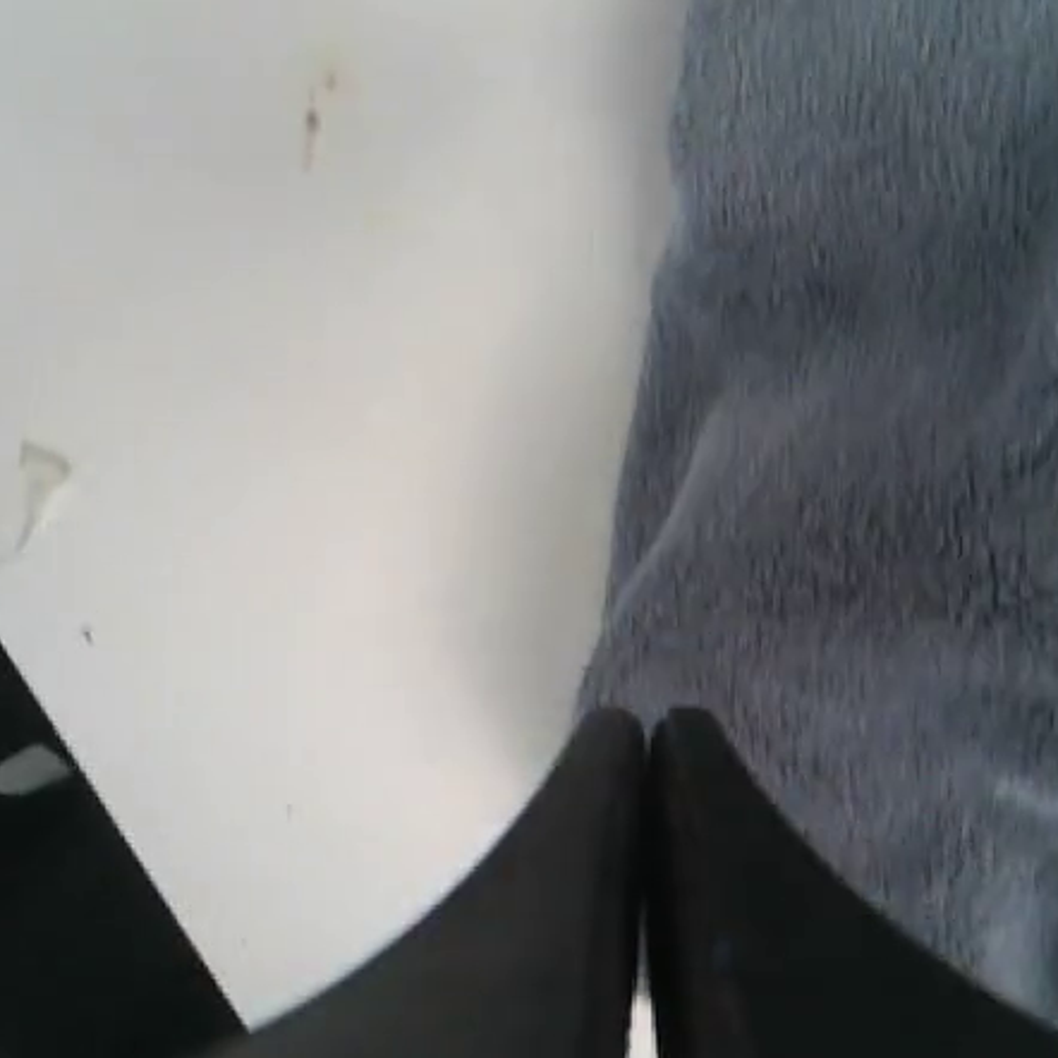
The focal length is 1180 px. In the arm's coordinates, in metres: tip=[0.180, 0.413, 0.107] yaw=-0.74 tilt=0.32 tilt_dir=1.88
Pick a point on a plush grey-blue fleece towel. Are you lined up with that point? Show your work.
Plush grey-blue fleece towel: at (1006, 513)
Going straight down, the gripper lands at: (729, 703)
Gap right in the picture ≈ 0.035 m
Gap up in the picture ≈ 0.032 m
Picture right, in the arm's axes = (cos(yaw), sin(yaw)) = (cos(-0.74), sin(-0.74)) = (0.738, -0.674)
Picture up, in the arm's axes = (-sin(yaw), cos(yaw)) = (0.674, 0.738)
Move = gap right × picture right + gap up × picture up = 0.035 × (0.738, -0.674) + 0.032 × (0.674, 0.738) = (0.047, 0.000) m
New position = tip + move = (0.180, 0.413) + (0.047, 0.000) = (0.227, 0.413) m
Distance to move = √(0.047² + 0.000²) = 0.047 m
Lined up (within 0.02 m)? 0.047 ≥ 0.02, so no
